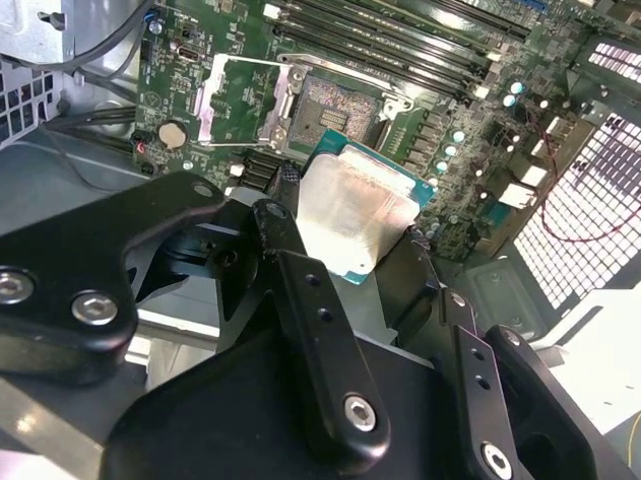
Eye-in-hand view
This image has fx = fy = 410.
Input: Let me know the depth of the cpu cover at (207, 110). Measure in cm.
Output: About 25.2 cm
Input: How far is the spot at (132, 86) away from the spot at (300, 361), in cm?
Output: About 30.7 cm
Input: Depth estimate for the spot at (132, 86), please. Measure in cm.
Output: About 30.5 cm
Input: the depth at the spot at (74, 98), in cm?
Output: About 31.2 cm
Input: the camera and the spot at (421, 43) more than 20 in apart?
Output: No
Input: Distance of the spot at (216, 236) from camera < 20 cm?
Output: Yes
